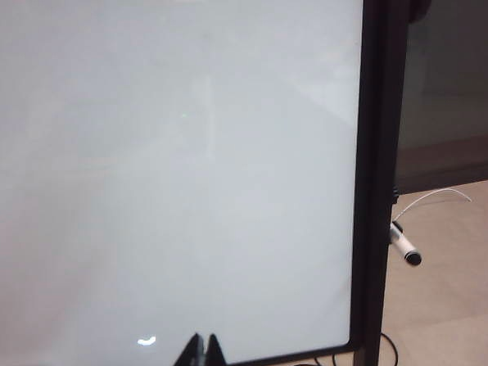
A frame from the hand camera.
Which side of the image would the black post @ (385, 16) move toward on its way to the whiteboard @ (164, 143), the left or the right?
Left.
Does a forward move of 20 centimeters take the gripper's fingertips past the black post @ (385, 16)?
No.
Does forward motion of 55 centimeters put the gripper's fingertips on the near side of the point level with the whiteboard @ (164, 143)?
No.
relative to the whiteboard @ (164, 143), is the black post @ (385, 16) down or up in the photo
Up.
